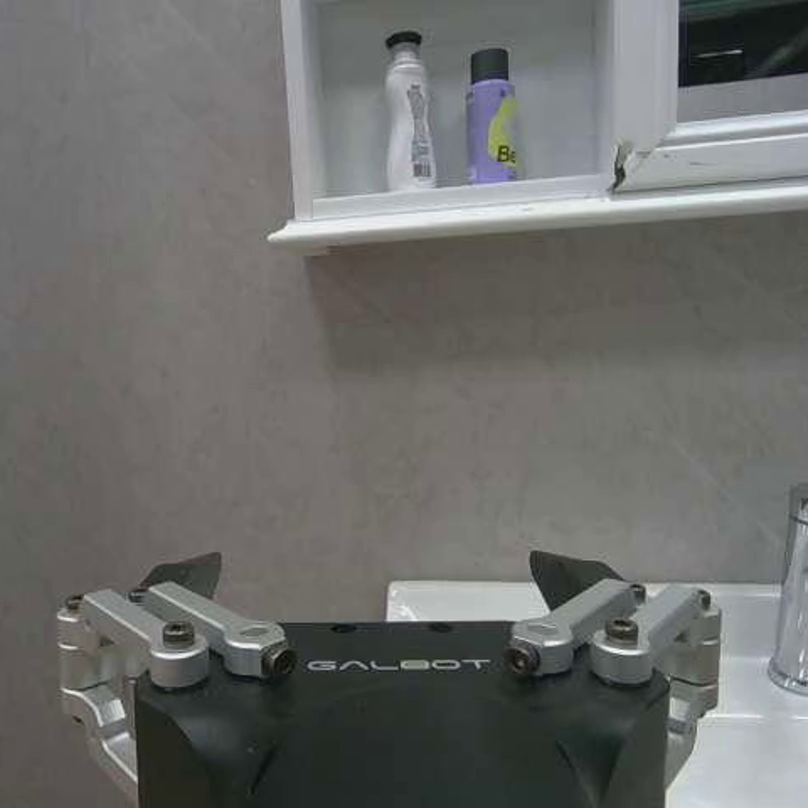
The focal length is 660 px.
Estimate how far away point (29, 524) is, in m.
0.82
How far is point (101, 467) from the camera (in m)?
0.79
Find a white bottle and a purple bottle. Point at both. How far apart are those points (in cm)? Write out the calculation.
White bottle: at (413, 167), depth ≈ 59.8 cm
Purple bottle: at (492, 96), depth ≈ 57.6 cm
Gap in the image plane ≈ 8.7 cm
Depth gap = 59.8 - 57.6 = 2.2 cm
Straight-line distance = √(gap in the image plane² + depth gap²) = √(8.7² + 2.2²) = 9.0 cm
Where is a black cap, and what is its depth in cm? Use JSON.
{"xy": [487, 63], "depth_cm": 57.9}
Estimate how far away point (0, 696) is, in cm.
87.8
